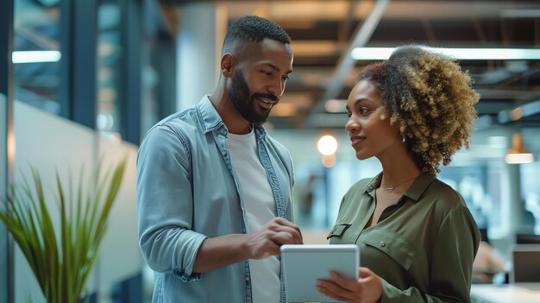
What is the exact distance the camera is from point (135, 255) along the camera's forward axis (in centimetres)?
586

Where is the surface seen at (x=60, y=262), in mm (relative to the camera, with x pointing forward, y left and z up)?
(2955, 941, -501)

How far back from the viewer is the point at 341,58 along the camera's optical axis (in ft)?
34.7

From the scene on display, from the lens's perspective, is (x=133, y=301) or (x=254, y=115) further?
(x=133, y=301)

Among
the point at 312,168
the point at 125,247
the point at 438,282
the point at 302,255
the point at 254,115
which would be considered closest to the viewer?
the point at 302,255

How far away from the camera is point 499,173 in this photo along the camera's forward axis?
8797 millimetres

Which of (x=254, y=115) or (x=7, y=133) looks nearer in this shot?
(x=254, y=115)

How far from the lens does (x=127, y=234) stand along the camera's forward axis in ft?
17.7

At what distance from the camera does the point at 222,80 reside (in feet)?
6.75

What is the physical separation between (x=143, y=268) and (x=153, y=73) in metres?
2.66

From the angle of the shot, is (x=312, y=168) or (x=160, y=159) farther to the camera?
(x=312, y=168)

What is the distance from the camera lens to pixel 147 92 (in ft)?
24.1

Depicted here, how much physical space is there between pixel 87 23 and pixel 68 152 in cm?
110

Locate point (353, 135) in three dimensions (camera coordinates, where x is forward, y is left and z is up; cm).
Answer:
(189, -24, 4)

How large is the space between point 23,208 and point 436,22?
7.39m

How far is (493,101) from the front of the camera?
27.8 ft

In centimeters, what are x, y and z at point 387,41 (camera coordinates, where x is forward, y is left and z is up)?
(951, -170, 159)

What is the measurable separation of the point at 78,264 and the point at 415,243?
1.84 m

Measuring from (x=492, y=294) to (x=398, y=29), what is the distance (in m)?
5.71

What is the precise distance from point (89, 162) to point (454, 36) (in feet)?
22.1

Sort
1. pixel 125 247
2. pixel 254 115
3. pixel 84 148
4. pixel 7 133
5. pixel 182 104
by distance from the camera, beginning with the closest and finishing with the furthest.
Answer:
pixel 254 115 → pixel 7 133 → pixel 84 148 → pixel 125 247 → pixel 182 104

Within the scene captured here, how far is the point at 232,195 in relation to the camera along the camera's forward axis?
1920mm

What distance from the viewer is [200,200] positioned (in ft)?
6.07
